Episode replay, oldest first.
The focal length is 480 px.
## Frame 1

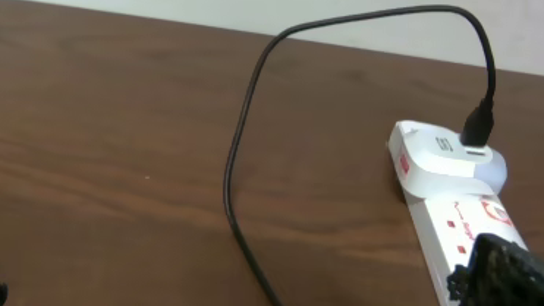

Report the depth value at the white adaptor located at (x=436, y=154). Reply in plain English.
From where the picture was taken, the white adaptor located at (x=436, y=154) is about 35.8 cm away.

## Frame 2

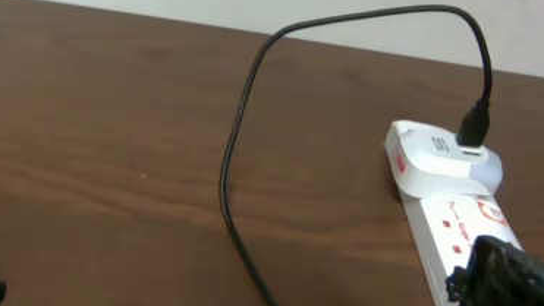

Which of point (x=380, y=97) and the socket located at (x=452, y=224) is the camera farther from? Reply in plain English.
Of point (x=380, y=97) and the socket located at (x=452, y=224), the more remote from the camera is point (x=380, y=97).

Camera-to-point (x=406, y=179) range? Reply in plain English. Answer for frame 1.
Point (x=406, y=179) appears at a camera distance of 36.5 cm.

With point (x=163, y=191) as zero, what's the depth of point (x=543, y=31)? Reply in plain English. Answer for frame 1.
Taking point (x=163, y=191) as the reference, point (x=543, y=31) is farther away by 25.4 cm.

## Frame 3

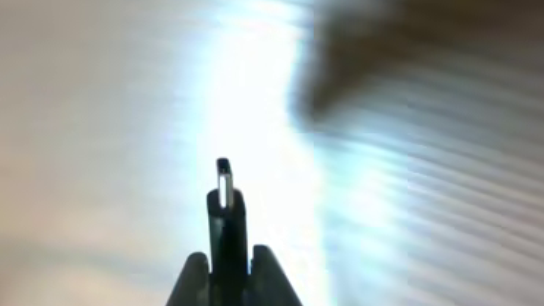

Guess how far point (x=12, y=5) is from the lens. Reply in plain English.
The camera depth at point (x=12, y=5) is 10.9 cm.

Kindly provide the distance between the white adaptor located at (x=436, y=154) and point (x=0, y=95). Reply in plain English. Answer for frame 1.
In the real scene, the white adaptor located at (x=436, y=154) and point (x=0, y=95) are separated by 37.4 cm, point to point.

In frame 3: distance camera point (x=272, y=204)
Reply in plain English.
The depth of point (x=272, y=204) is 12.5 cm.

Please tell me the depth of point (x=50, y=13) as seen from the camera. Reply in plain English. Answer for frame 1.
The estimated depth of point (x=50, y=13) from the camera is 57.1 cm.

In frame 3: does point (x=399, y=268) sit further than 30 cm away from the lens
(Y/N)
N

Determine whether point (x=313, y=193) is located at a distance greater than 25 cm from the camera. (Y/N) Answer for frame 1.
Y

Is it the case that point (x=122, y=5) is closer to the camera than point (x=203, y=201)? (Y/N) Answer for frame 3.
Y

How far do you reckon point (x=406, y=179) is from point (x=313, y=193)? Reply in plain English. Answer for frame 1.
Measured point to point, point (x=406, y=179) and point (x=313, y=193) are 6.9 cm apart.

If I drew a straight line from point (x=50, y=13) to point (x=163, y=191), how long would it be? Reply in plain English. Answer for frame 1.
Measured in 3D, the distance from point (x=50, y=13) to point (x=163, y=191) is 36.6 cm.

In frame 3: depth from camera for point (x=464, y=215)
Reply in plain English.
Point (x=464, y=215) lies at roughly 11.3 cm from the camera.

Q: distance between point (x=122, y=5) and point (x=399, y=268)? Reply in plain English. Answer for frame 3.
In the real scene, point (x=122, y=5) and point (x=399, y=268) are separated by 9.3 cm, point to point.

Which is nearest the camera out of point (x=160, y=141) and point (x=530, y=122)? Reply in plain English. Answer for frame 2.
The nearer to the camera, of point (x=160, y=141) and point (x=530, y=122), is point (x=160, y=141).

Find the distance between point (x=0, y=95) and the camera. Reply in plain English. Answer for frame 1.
Judging by eye, point (x=0, y=95) is 41.0 cm from the camera.

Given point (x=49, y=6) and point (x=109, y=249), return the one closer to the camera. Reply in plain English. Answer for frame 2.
In the depth comparison of point (x=49, y=6) and point (x=109, y=249), the closer one is point (x=109, y=249).

